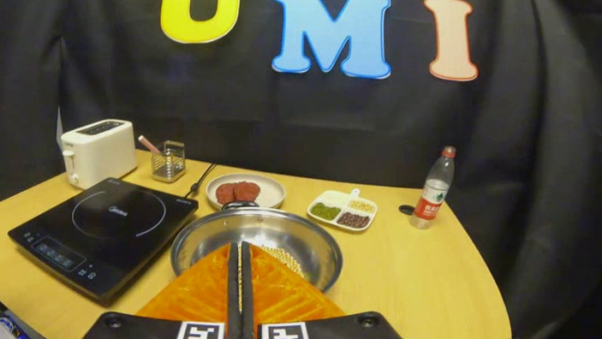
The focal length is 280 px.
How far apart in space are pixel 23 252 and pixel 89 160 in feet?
1.032

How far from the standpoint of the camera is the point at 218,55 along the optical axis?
30.54 inches

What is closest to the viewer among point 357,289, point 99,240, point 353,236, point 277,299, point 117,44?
point 277,299

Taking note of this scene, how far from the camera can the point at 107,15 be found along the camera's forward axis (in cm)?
65.2

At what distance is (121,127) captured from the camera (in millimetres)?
621

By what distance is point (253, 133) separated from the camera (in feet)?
2.848

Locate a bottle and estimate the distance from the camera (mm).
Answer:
(432, 193), 602 mm

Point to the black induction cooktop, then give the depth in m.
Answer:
(102,224), 0.383 m

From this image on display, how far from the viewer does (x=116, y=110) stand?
80.0 cm

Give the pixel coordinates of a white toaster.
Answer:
[98,149]

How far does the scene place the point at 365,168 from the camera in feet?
2.874

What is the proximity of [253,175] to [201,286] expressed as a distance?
0.682 m

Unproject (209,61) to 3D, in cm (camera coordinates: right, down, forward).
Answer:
(-28.7, -39.5, 78.4)

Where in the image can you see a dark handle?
(240,204)

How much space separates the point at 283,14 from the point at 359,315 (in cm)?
86.9

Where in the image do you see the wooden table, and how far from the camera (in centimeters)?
(428,282), 45.2 centimeters

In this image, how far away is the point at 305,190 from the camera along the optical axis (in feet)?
2.643

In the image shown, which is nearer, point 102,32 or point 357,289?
point 357,289

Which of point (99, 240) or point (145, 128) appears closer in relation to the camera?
point (99, 240)

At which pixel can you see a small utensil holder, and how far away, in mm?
(169, 160), 695 mm

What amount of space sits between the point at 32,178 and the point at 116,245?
3.148 feet

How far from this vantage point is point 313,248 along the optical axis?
483mm

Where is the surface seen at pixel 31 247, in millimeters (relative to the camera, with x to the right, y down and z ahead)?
(-400, 169, 257)
